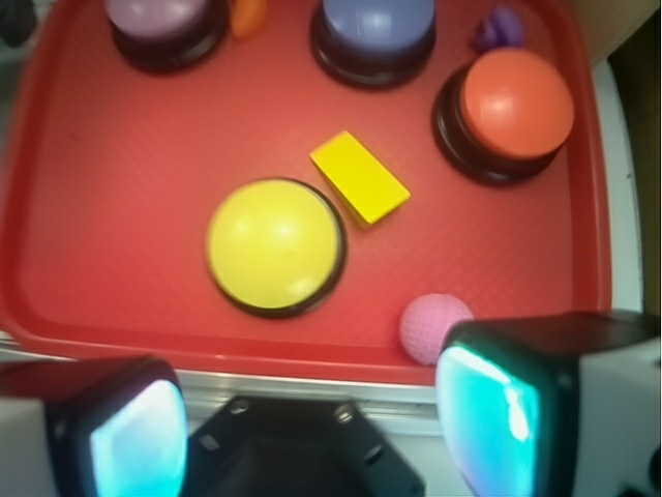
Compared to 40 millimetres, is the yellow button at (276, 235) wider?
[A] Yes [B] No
A
